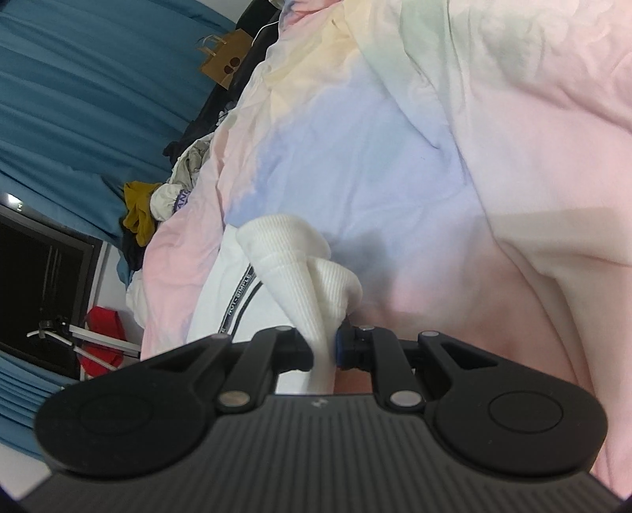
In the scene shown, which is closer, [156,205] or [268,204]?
[268,204]

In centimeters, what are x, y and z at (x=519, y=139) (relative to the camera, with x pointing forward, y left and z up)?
(12.2, -10.5, 5.7)

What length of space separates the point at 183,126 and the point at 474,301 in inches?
61.58

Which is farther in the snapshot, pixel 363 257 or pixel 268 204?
pixel 268 204

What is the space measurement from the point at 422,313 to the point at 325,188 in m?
0.135

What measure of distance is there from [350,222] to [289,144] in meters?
0.139

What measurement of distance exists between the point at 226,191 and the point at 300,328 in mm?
316

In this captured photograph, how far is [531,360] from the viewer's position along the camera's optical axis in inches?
3.97

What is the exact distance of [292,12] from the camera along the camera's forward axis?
50.9cm

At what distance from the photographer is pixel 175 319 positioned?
0.332 meters

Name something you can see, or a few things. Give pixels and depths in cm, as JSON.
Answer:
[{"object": "bed", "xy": [356, 158], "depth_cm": 22.3}]

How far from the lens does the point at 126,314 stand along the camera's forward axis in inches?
53.57

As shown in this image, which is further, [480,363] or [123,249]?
[123,249]

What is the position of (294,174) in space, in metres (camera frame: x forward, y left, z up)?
(0.279, 0.026, 0.070)

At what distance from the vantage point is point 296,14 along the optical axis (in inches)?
19.24

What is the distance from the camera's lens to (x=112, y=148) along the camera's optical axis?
112.9 cm

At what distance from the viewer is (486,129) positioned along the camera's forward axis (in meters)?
0.139

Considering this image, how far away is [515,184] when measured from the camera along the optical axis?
12.0 cm
